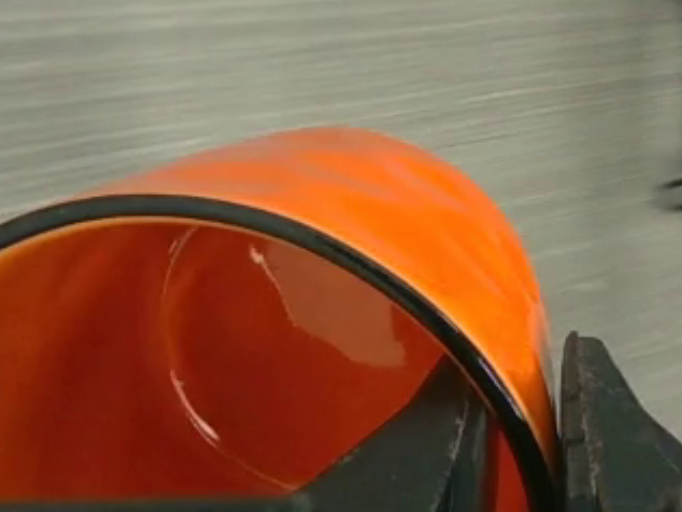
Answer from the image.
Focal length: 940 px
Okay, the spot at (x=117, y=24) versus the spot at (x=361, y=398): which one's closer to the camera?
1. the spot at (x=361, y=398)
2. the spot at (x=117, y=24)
1

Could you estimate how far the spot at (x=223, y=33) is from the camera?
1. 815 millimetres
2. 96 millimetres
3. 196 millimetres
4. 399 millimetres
4

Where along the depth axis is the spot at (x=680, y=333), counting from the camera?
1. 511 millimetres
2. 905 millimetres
1

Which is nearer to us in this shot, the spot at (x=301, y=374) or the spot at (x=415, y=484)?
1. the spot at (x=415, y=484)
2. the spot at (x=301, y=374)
1

